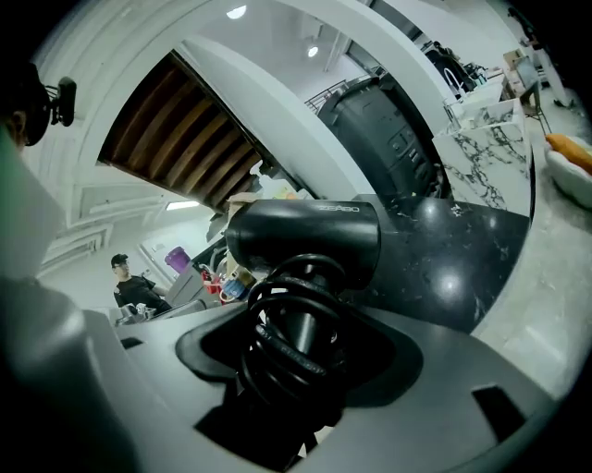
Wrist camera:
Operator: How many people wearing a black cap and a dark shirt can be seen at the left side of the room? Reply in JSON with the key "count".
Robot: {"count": 1}
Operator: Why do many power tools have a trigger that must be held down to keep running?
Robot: It makes the tool stop when the user lets go, which helps prevent injuries.
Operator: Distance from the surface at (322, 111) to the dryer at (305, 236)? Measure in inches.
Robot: 39.0 inches
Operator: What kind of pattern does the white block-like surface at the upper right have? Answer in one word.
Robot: Marbled
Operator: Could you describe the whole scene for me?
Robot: A fisheye view from a gripper shows a black hair dryer with its cord wound around the handle, lying close to the camera. Behind it are a dark glossy countertop, white marbled surfaces and a cluttered bright room with white walls and ceiling lights. A person in a black cap is in the background on the left.
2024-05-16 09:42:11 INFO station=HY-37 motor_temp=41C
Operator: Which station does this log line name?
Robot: Station HY-37
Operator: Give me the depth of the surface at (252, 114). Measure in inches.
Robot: 42.8 inches
